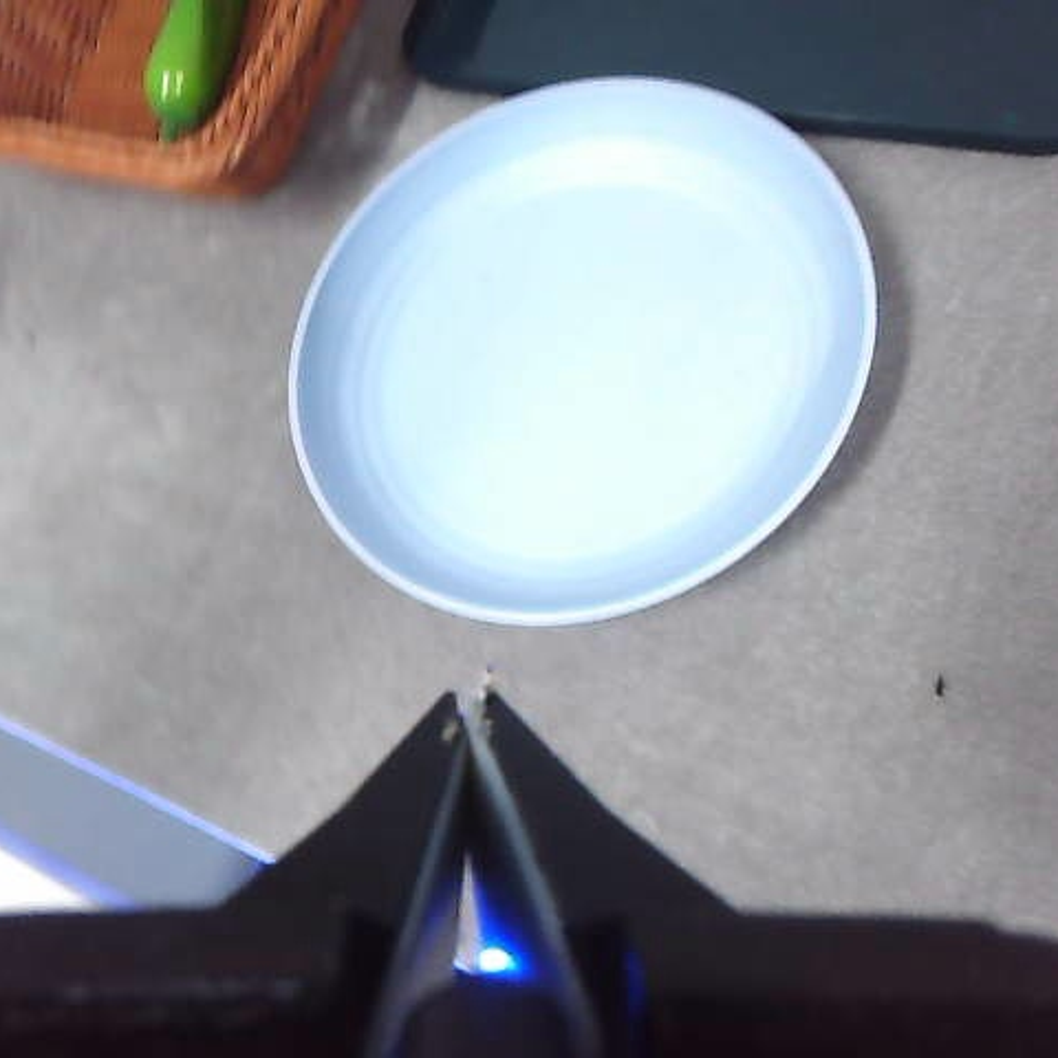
Input: Say which is more distant from the camera: the plate or the woven wicker basket.
Output: the woven wicker basket
Input: the plate broader than 50 centimetres
Output: nope
Input: What is the true 3D distance from the woven wicker basket @ column 14, row 78 to the plate @ column 580, row 353? No need to be exact. Don't use digits.
Output: thirty-one centimetres
